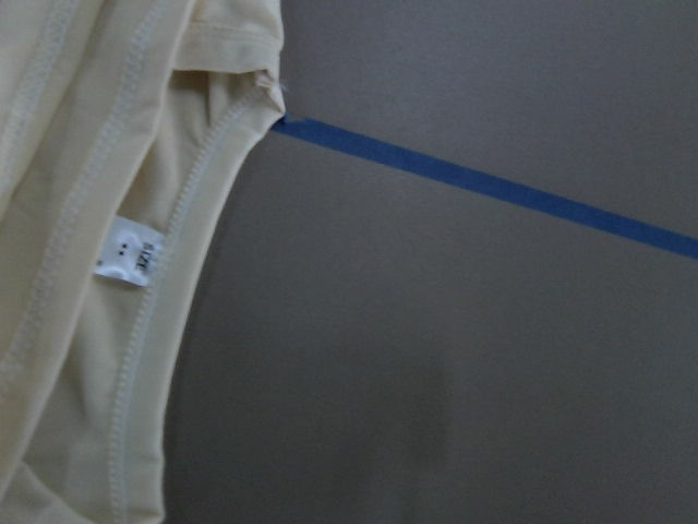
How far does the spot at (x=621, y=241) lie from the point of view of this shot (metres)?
Around 0.242 metres
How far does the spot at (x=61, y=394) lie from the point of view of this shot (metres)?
Around 0.164 metres
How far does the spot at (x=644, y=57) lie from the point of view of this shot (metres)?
Around 0.270 metres
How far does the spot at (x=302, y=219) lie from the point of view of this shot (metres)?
Around 0.202 metres
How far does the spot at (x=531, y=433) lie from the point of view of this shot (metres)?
Around 0.211 metres
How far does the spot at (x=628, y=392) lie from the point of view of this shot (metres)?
Around 0.227 metres
